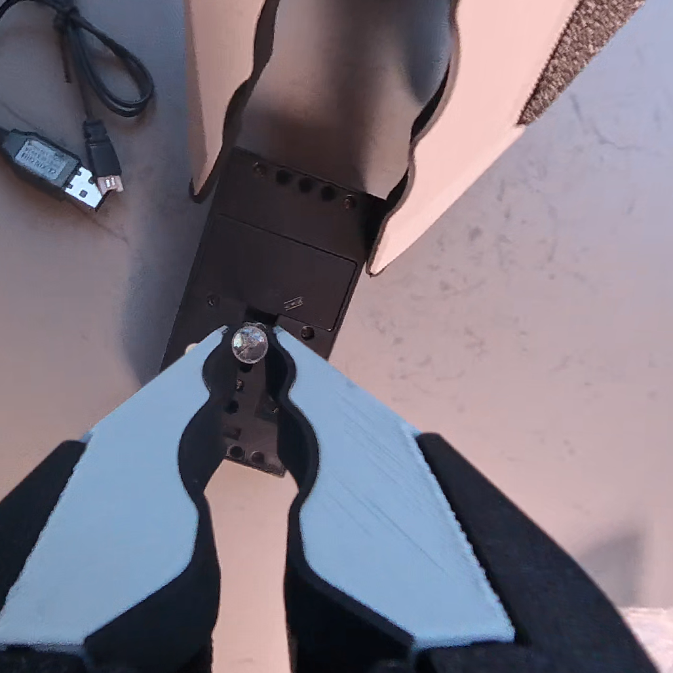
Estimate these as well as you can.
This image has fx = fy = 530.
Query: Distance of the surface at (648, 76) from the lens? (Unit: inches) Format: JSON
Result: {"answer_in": 8.7}
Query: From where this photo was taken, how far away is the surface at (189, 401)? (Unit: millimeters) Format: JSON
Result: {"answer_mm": 101}
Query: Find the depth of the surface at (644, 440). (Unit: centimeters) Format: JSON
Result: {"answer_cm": 23.4}
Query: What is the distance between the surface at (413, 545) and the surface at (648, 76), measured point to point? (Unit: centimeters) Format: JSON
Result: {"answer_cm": 21.3}
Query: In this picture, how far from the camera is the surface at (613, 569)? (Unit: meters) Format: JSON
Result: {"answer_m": 0.238}
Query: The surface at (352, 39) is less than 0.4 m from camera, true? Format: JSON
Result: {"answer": true}
